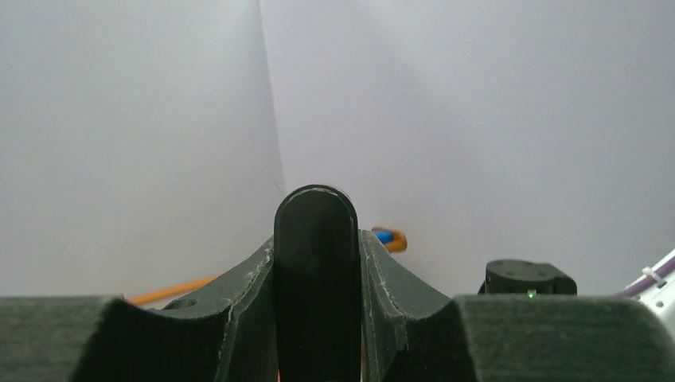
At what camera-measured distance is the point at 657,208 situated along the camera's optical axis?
22.00 inches

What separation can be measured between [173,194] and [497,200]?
0.623m

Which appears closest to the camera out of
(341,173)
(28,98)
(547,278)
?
(547,278)

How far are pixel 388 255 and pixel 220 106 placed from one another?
0.714 metres

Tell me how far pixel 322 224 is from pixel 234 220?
695 millimetres

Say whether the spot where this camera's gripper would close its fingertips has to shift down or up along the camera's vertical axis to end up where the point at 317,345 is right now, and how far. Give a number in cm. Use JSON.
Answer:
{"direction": "down", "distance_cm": 2.9}

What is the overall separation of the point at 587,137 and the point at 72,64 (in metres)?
0.828

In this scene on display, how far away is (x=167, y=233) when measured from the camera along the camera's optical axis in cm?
62.6

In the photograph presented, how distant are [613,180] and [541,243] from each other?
16.0 cm

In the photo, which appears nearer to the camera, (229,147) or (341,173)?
(229,147)

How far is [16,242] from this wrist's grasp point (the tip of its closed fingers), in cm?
51.3

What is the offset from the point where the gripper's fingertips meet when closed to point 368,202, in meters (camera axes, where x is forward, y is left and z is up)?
(0.671, -0.072, 0.001)

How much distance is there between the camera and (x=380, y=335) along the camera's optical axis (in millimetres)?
77

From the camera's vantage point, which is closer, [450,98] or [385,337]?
[385,337]

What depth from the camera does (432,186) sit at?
738mm

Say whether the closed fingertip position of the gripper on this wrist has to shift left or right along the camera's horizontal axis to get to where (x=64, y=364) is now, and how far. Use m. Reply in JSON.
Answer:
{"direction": "left", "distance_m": 0.017}

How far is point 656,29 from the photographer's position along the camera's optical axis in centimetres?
51.6

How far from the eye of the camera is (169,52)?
2.091 feet

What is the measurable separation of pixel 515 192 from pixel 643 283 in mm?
367

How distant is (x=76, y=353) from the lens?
0.103 feet

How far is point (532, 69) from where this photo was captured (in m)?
0.603

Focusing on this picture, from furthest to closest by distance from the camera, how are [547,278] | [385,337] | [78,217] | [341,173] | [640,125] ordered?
[341,173] > [640,125] > [78,217] > [547,278] > [385,337]

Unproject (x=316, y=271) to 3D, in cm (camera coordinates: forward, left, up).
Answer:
(10.9, 0.8, -2.4)

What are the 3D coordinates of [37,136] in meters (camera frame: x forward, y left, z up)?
(0.467, 0.416, 0.080)

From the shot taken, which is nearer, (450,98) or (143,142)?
(143,142)

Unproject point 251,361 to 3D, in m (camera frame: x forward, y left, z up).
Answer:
(0.082, 0.021, -0.040)

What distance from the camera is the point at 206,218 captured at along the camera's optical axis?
2.297 ft
